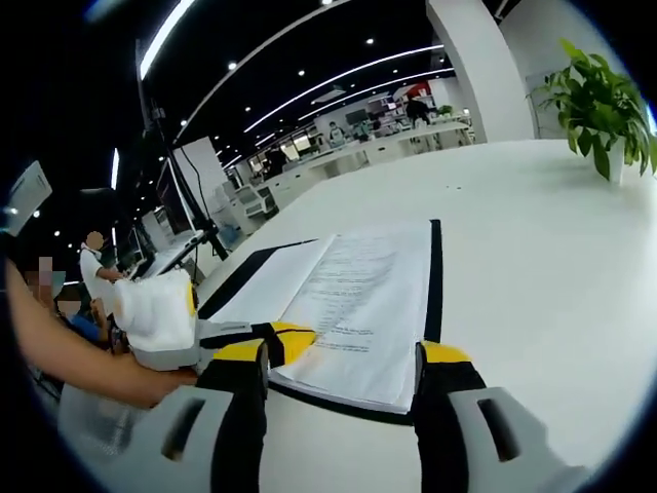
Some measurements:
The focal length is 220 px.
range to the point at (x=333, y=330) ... 22.2cm
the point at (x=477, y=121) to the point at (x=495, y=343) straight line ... 291.0cm
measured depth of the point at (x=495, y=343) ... 14.0cm
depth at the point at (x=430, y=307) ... 20.8cm
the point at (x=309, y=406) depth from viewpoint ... 16.3cm
